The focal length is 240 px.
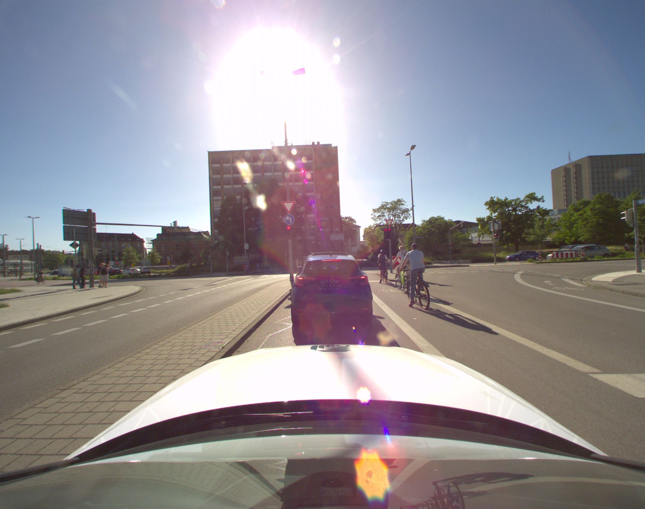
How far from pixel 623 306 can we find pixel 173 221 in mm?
32778

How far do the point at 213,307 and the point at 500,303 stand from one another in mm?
8643

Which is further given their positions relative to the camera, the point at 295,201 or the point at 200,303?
the point at 295,201

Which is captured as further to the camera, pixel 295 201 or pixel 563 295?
pixel 295 201

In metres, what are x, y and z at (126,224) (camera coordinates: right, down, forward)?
(-18.13, -2.52, 21.77)

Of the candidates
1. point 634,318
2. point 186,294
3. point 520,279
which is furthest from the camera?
point 520,279

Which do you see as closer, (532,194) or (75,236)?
(75,236)

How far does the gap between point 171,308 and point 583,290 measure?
47.0 feet

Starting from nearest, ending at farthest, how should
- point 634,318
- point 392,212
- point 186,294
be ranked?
1. point 634,318
2. point 186,294
3. point 392,212

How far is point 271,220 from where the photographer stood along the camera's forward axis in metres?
50.9

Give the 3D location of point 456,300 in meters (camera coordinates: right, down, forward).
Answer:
(4.16, 1.49, 7.78)

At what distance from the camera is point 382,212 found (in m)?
69.8

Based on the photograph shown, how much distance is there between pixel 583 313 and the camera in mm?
5795

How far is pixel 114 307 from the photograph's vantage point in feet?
28.4

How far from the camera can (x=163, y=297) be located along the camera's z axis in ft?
35.4

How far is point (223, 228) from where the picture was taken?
52652 millimetres

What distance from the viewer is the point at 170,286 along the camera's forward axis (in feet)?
54.5

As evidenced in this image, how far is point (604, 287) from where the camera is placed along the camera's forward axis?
9.10 meters

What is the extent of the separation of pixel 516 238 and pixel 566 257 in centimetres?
2190

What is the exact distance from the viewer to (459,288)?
1014cm

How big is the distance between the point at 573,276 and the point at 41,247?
8672 cm

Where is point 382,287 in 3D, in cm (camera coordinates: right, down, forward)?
(254, 154, 1102)

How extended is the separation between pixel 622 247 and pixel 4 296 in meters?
76.4
